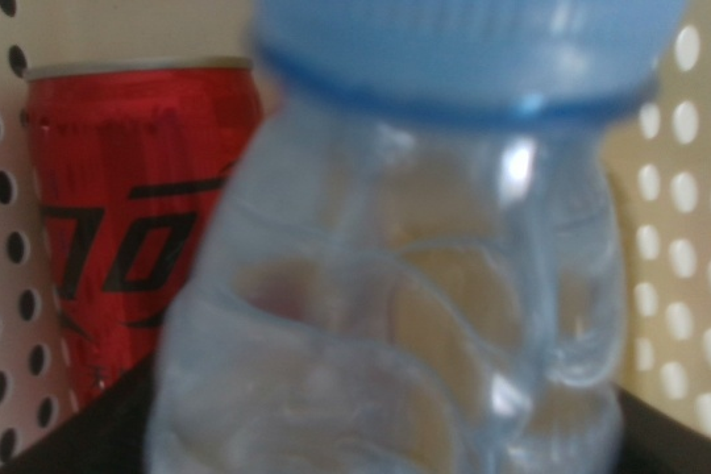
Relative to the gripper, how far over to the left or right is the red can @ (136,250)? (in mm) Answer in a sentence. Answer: The left-right offset of the red can @ (136,250) with respect to the end effector is 59 mm to the left.
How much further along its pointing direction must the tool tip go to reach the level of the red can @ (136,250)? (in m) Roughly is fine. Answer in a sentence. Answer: The axial distance from the jaws to the red can @ (136,250) is 0.06 m.
